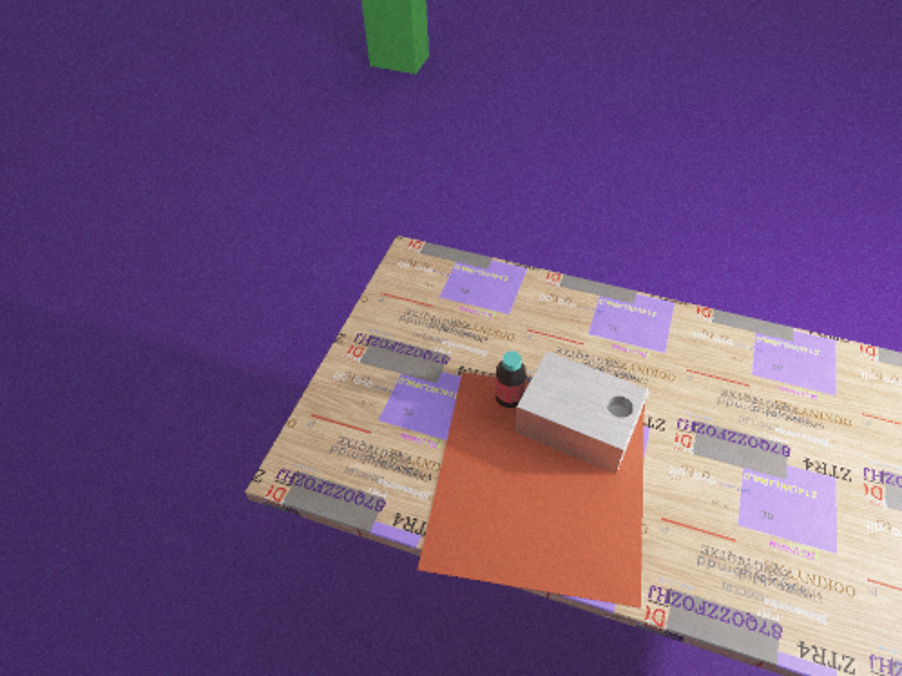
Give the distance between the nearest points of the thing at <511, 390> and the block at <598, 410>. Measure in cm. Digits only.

1.2

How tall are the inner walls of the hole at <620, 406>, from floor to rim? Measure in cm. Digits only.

2.5

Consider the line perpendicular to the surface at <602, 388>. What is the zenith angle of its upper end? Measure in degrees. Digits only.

1

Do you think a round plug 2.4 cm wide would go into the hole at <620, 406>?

Yes.

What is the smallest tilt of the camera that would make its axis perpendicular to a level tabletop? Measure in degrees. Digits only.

39

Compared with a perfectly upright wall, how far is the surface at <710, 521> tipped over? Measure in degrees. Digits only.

90

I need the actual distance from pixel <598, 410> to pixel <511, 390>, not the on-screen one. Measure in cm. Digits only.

14.4

